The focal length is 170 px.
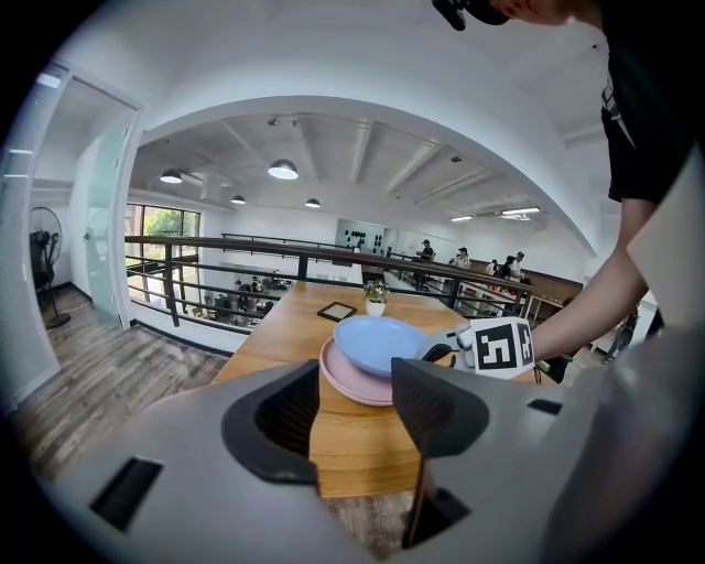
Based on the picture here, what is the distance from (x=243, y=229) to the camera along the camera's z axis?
541.9cm

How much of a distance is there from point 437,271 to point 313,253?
955mm

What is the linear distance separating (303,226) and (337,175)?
7.018ft

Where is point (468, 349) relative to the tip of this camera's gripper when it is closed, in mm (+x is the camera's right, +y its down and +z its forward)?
(156, 42, 88)

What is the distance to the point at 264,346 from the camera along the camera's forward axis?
0.39m

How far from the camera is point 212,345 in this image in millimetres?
1126

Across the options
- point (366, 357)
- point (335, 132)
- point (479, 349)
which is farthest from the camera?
point (335, 132)

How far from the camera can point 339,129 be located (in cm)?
282.2

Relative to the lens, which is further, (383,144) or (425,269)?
(383,144)

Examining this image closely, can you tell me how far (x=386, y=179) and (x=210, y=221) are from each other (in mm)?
6093

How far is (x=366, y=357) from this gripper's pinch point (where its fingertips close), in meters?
0.26

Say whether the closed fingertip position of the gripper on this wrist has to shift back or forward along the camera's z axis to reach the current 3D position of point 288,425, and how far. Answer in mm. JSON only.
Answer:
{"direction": "back", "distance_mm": 39}

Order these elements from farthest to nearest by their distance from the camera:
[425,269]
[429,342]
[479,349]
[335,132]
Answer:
[335,132] > [425,269] > [429,342] > [479,349]

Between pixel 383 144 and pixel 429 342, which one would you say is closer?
pixel 429 342

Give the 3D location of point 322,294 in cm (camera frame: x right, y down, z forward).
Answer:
(-15.8, 6.6, 85.6)

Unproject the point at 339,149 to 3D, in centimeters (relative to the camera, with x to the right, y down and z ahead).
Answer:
(-32.2, -339.0, 357.9)

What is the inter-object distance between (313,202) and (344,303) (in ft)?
17.23

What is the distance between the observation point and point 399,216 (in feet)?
19.37

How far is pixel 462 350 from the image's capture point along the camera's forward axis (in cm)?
21.4

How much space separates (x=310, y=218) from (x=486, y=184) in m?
5.60

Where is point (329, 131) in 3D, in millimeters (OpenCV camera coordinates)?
(-495, -3307, 2902)

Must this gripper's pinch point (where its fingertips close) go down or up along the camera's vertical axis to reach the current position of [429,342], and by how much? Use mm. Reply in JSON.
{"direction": "down", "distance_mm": 53}

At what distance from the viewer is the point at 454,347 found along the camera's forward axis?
0.745 ft

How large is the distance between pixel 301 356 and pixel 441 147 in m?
4.08

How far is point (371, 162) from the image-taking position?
13.505ft

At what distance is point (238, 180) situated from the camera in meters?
4.29

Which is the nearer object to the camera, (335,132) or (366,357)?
(366,357)
